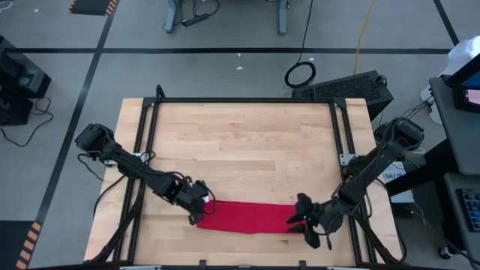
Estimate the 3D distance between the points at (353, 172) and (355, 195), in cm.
21.1
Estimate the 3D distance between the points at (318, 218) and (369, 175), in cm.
20.9
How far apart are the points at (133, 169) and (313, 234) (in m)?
0.58
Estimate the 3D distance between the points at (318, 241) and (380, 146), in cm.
36.7
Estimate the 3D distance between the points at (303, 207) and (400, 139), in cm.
35.7
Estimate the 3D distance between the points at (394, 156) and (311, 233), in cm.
33.2
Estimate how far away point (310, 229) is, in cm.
74.9
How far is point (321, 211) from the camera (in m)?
0.77
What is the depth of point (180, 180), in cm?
75.3
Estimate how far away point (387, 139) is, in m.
0.70
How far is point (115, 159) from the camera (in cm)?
65.9
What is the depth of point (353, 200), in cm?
72.0
